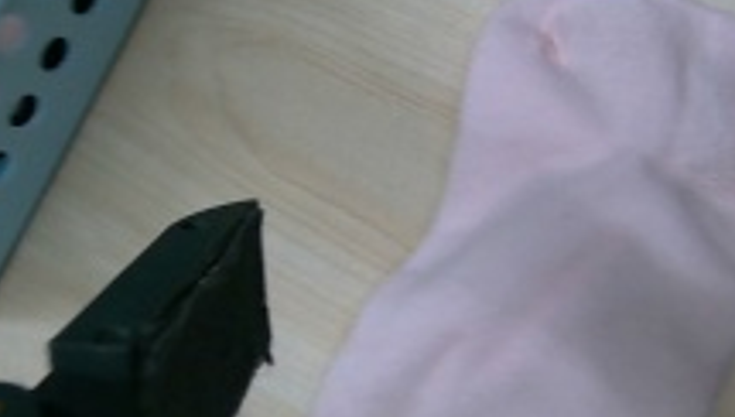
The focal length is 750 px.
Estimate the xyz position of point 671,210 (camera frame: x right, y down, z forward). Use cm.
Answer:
(7.0, 0.0, 16.4)

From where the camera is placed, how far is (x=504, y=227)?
0.173 metres

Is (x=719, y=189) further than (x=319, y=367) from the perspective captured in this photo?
No

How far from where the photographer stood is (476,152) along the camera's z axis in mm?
176

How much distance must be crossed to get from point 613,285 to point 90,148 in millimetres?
138

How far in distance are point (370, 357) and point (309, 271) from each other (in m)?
0.026

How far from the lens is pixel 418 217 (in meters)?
0.179

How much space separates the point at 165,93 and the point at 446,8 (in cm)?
7.6

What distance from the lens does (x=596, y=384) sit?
0.165m

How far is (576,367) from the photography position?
16.7 cm

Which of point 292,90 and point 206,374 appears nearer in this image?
point 206,374

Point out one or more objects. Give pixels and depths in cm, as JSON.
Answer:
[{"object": "pale pink cotton sock", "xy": [572, 343], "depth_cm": 16.7}]

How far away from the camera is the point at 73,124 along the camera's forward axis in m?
0.201

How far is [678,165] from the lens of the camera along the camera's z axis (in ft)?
0.538

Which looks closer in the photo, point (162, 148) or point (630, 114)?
point (630, 114)

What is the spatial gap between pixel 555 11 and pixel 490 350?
0.082 meters

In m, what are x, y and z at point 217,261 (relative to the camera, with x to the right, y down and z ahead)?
(-0.016, 0.006, 0.083)

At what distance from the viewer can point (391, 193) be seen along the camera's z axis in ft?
0.596
